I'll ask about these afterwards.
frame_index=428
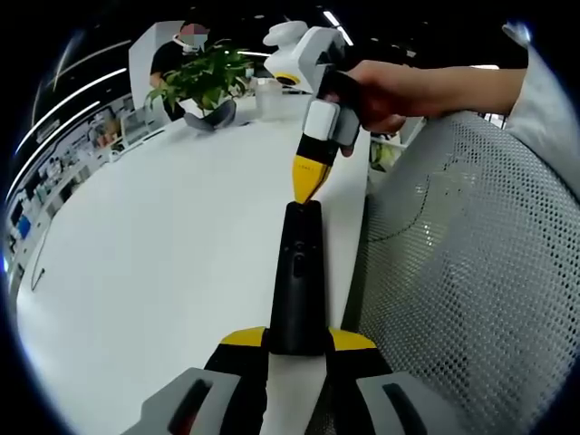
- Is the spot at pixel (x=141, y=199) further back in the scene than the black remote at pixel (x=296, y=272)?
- yes
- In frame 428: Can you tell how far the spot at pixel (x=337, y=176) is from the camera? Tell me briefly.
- That's 27.1 centimeters.
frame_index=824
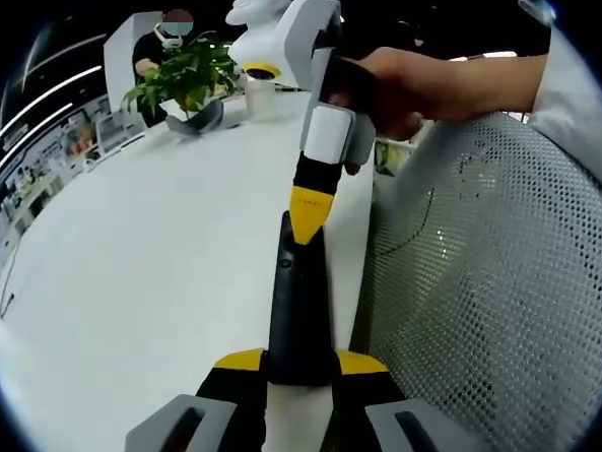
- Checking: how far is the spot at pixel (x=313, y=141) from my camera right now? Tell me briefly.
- Maybe 10.8 centimeters.
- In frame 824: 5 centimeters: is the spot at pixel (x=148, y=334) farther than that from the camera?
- yes
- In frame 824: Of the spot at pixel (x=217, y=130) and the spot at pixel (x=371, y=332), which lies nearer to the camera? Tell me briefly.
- Closer: the spot at pixel (x=371, y=332)
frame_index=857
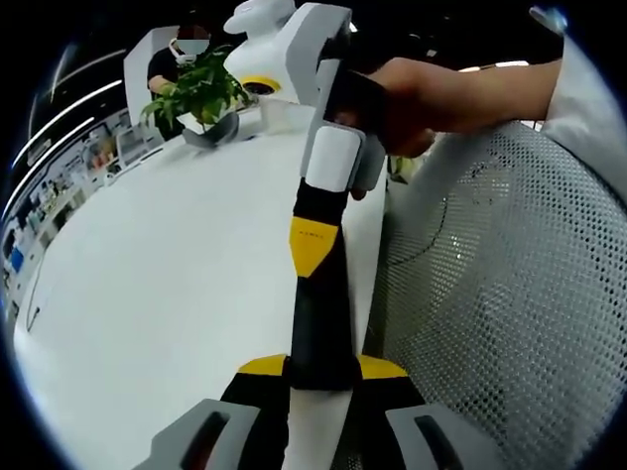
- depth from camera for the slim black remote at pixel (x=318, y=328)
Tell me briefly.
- Roughly 12.1 centimeters from the viewpoint.
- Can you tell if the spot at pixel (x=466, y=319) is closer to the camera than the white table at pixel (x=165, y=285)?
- yes
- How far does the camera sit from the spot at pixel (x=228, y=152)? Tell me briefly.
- I'd estimate 45.3 centimeters.
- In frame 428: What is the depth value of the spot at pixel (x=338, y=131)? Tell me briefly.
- Depth: 13.9 centimeters.
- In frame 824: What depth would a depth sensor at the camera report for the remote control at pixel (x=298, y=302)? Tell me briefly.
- 13.2 centimeters from the camera.
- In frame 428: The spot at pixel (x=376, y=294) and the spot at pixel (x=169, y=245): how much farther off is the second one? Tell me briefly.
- Estimated 2.6 centimeters.
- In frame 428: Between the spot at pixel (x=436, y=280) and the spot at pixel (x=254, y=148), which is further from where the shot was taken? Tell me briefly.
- The spot at pixel (x=254, y=148) is further.
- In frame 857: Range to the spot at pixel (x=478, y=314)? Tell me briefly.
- 8.5 centimeters from the camera.
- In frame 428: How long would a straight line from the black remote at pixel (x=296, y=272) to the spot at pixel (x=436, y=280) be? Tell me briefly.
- Close to 10.0 centimeters.
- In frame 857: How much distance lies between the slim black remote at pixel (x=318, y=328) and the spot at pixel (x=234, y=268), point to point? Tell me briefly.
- Close to 10.3 centimeters.
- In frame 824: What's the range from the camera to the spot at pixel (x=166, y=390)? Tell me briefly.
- Close to 9.2 centimeters.
